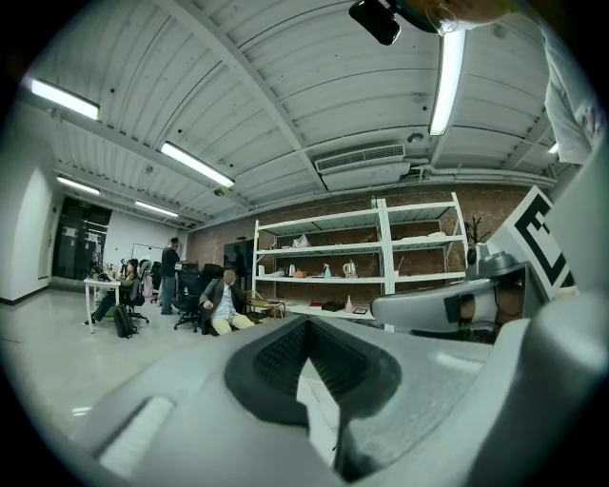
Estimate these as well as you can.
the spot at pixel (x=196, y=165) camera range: 1528 mm
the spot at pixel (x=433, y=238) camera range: 1349 mm
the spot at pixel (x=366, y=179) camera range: 2083 mm
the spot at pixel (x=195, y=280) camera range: 1560 mm
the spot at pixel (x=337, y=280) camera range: 1686 mm
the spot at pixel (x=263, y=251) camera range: 2224 mm
